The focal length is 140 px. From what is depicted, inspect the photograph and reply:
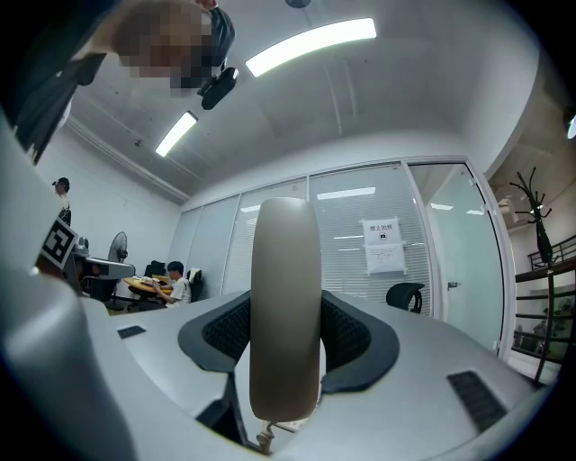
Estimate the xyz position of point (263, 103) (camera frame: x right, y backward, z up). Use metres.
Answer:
(-0.399, -1.725, 1.967)

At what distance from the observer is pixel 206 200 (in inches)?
94.94

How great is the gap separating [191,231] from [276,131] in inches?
96.37

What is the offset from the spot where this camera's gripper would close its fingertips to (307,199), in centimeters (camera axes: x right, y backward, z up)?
(21.3, -134.1, 35.1)

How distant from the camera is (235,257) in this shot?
1.605 meters

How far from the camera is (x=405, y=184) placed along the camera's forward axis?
1.045 m

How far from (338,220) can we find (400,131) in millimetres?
1464

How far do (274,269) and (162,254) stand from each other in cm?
371.6

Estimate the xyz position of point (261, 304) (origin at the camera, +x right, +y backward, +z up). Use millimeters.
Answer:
(-17, -80, -50)

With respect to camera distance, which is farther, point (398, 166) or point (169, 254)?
point (169, 254)

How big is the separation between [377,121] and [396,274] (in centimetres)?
193.6

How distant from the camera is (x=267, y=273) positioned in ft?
0.278

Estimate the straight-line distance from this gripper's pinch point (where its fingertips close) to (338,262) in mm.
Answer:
1119

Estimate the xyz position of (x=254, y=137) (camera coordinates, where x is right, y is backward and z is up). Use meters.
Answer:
(-0.641, -2.267, 1.694)

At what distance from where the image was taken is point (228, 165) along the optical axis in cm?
253.8

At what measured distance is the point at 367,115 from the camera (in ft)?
4.880

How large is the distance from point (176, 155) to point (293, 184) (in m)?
3.126

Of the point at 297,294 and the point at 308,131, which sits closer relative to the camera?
the point at 297,294

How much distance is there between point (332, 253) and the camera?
45.40 inches

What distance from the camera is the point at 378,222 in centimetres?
105.8

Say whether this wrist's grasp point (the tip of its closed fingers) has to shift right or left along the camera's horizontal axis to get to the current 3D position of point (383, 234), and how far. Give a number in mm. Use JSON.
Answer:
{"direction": "right", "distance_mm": 811}

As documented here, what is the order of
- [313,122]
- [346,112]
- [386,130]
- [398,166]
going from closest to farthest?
1. [398,166]
2. [386,130]
3. [346,112]
4. [313,122]

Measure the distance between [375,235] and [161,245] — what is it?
388.6cm

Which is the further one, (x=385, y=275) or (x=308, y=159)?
(x=308, y=159)

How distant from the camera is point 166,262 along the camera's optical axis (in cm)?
244.3

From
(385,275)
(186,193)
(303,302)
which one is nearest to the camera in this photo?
(303,302)

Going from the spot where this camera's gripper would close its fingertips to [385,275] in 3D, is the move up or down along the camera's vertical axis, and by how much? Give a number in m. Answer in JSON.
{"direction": "down", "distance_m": 0.333}
